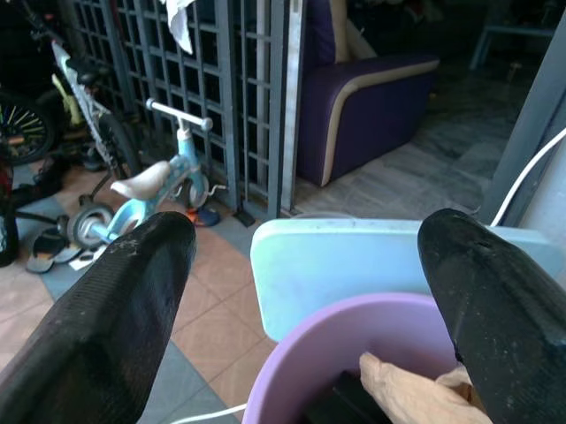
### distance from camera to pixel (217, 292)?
114.6 cm, roughly.

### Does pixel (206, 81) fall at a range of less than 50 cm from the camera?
No

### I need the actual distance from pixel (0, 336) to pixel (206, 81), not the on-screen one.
It's about 101.4 cm.

